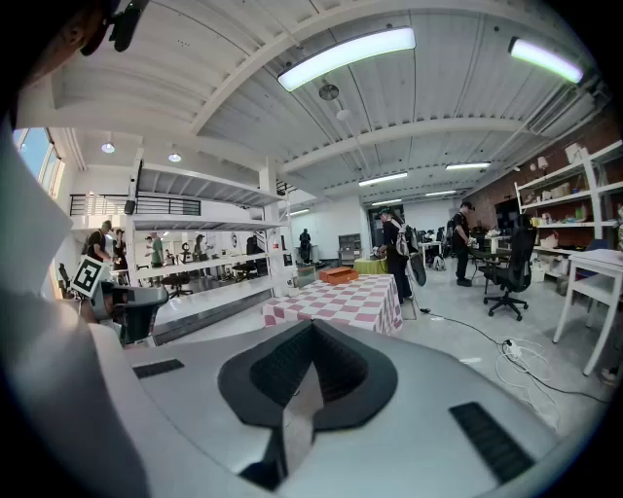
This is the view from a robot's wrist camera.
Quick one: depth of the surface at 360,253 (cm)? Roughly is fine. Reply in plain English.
From the lens, the surface at 360,253 is about 546 cm away.
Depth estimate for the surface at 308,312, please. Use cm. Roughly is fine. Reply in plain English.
In camera coordinates, the surface at 308,312 has a depth of 67 cm.
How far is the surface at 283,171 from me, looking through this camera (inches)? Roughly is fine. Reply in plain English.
From where the picture was taken, the surface at 283,171 is about 120 in away.
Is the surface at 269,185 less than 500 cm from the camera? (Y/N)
Y
